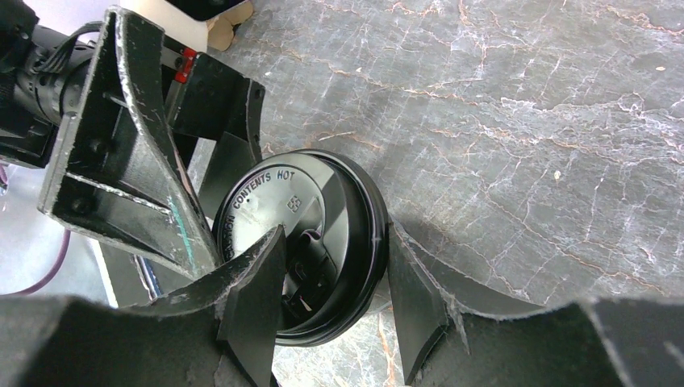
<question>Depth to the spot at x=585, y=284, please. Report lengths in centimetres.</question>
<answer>Depth: 17.6 cm.</answer>
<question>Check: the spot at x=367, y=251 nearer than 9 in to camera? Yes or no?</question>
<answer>yes</answer>
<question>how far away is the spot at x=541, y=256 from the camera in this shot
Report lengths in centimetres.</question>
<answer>I'd say 18.9 cm.</answer>
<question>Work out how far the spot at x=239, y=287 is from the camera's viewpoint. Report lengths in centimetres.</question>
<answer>8.3 cm or so.</answer>
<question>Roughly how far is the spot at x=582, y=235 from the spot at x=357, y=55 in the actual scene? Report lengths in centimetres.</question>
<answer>It's about 21.1 cm.</answer>
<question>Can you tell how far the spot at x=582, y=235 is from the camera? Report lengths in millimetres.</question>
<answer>About 182 mm from the camera.</answer>
